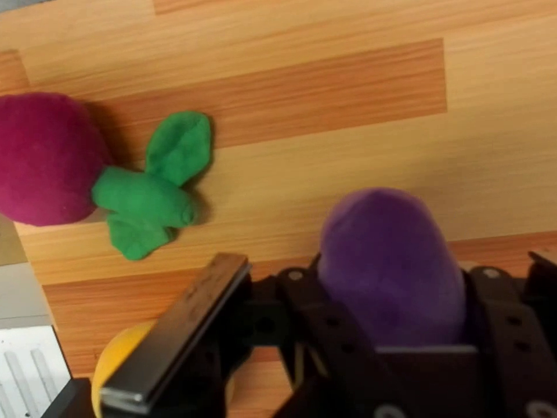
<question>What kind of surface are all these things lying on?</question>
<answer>A wood-look surface with plank pattern</answer>
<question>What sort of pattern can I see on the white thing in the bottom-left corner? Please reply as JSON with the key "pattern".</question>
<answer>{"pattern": "parallel elongated slots or grooves"}</answer>
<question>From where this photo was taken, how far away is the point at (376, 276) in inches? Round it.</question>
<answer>5 inches</answer>
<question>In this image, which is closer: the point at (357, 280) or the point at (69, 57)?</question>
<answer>the point at (357, 280)</answer>
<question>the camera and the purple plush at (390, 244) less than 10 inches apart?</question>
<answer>yep</answer>
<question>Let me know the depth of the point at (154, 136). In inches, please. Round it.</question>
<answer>8 inches</answer>
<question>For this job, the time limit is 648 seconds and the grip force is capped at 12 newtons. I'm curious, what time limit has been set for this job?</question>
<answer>The time limit is 648 seconds.</answer>
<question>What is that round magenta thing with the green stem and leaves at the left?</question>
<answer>It looks like a soft plush toy vegetable, such as a beet or radish.</answer>
